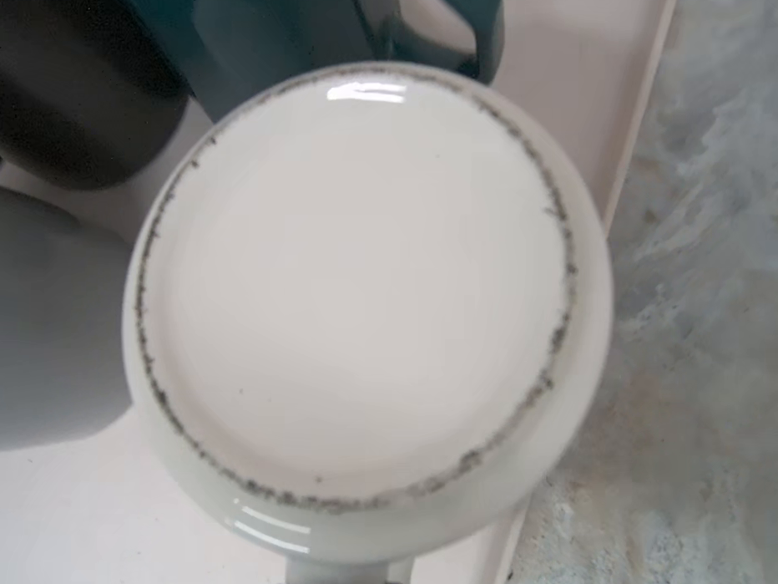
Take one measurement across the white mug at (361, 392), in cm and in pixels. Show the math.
Physical size ≈ 7.3 cm
Edge pixels: (137, 243), (522, 499)
Size in the image = √((522 - 137)² + (499 - 243)²) = 462 px
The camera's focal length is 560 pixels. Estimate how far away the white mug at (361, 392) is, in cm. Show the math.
Depth = focal length · physical size / size in the image = 560 · 7.3 / 462 = 8.8 cm
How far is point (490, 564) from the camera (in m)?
0.192
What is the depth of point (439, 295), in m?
0.087
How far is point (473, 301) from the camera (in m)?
0.085
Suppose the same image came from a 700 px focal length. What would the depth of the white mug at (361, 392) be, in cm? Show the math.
Depth = focal length · physical size / size in the image = 700 · 7.3 / 462 = 11.1 cm
